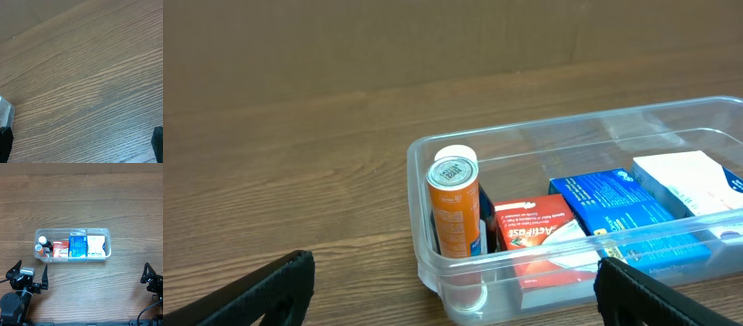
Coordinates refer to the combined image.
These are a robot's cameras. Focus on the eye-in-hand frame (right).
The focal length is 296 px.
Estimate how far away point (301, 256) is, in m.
0.089
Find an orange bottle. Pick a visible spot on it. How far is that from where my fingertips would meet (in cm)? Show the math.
Where the fingertips would meet: pixel (451, 268), depth ~ 9.5 cm
Orange bottle: pixel (455, 210), depth ~ 15.5 cm
Forward = object depth - fingertip depth = 15.5 - 9.5 = 6.0 cm
Right of the fingertips ~ 0.1 cm
Down from the fingertips ~ -0.9 cm
Distance = sqrt(forward**2 + right**2 + down**2) = sqrt(6.0**2 + 0.1**2 + (-0.9)**2) = 6.1 cm
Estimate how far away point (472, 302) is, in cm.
19.5
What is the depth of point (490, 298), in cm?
19.8
